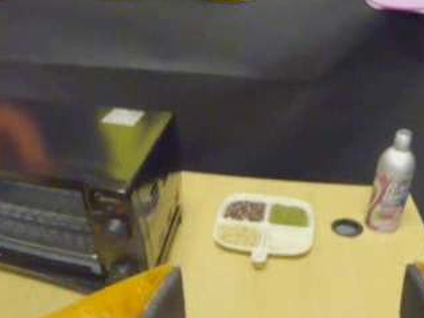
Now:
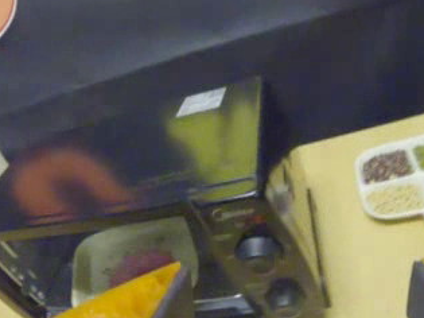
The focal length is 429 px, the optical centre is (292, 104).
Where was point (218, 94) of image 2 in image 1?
[137, 115]
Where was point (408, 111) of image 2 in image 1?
[282, 175]
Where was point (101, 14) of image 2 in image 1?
[81, 11]
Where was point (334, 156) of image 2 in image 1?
[210, 190]
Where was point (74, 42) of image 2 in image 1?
[51, 28]
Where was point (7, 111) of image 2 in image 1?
out of view
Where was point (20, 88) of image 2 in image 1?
out of view
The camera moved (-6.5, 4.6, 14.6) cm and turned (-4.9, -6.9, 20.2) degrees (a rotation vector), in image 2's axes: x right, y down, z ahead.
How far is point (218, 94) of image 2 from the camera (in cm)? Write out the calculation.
Match in image 1: (137, 115)
Lens distortion: too large to triangulate
Depth by eye ≈ 47.3 cm
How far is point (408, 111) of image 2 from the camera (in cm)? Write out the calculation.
Match in image 1: (282, 175)
Lens distortion: too large to triangulate
Depth by eye ≈ 74.5 cm
